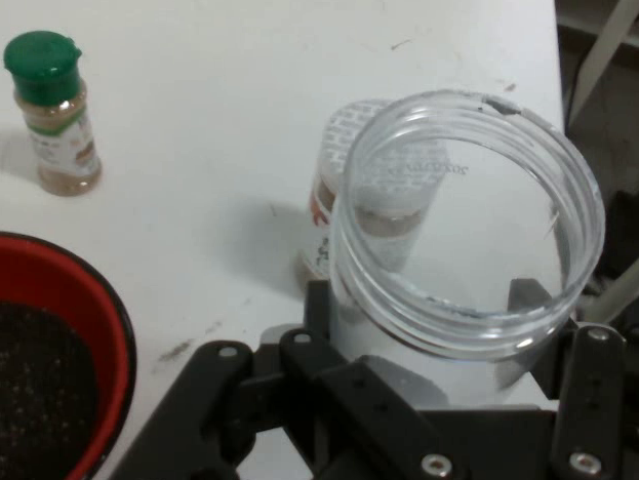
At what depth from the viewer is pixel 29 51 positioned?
330 mm

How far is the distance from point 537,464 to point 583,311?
108.2 cm

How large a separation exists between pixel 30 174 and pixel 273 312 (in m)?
0.185

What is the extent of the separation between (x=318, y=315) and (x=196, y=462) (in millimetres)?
69

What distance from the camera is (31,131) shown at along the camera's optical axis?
364mm

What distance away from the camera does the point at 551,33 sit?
582 mm

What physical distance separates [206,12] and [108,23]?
80mm

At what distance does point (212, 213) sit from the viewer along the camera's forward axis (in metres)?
0.414

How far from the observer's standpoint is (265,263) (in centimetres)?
39.9

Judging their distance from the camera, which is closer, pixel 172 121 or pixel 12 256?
pixel 12 256

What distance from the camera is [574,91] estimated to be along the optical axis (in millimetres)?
1237

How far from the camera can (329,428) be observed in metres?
0.117

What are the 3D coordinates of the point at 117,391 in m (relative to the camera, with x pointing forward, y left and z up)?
(0.278, 0.090, -0.067)

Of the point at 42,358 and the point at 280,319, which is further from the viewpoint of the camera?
the point at 280,319

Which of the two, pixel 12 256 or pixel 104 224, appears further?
pixel 104 224

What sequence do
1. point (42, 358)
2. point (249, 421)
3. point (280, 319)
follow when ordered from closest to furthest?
point (249, 421)
point (42, 358)
point (280, 319)

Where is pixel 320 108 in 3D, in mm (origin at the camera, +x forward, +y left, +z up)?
(484, -1, 103)

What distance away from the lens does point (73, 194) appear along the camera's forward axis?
0.404 meters

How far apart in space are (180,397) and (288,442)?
231 millimetres

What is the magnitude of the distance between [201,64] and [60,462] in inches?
12.43

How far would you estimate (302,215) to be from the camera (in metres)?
0.424

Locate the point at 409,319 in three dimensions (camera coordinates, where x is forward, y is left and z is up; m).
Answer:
(0.147, -0.021, -0.019)

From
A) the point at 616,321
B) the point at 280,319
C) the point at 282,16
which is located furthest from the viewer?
the point at 616,321
